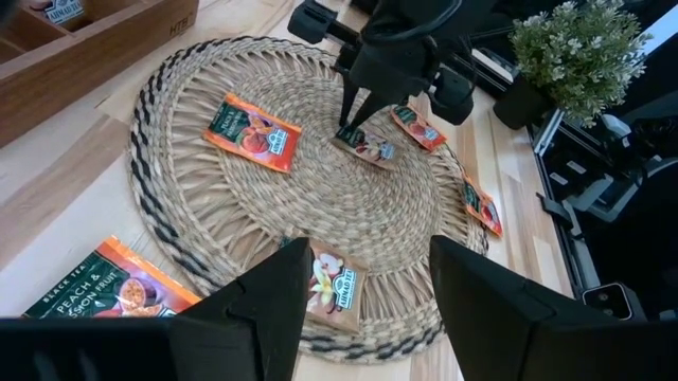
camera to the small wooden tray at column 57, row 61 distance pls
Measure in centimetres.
It's roughly 22.1 cm from the lens.
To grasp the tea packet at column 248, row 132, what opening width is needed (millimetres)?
75 mm
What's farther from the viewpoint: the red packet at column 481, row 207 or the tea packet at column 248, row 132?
I'd go with the red packet.
